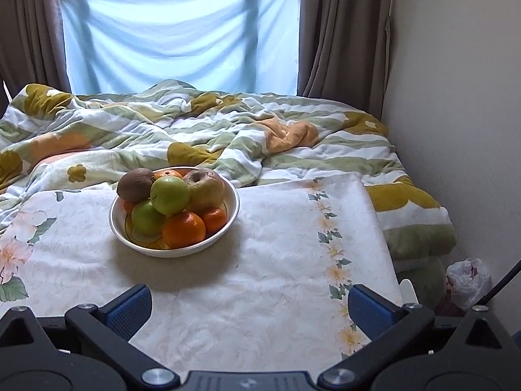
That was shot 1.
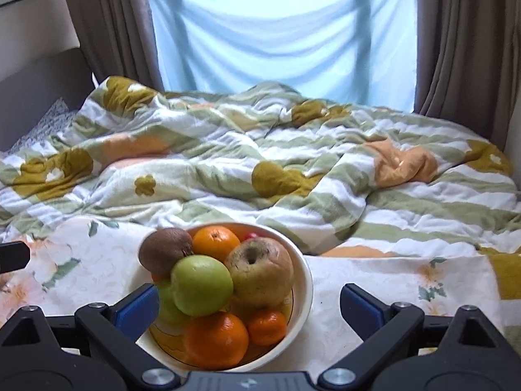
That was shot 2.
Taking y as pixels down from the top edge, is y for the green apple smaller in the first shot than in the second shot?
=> yes
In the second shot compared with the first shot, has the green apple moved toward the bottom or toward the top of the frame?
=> toward the bottom
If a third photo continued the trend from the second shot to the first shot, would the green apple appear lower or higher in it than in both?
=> higher
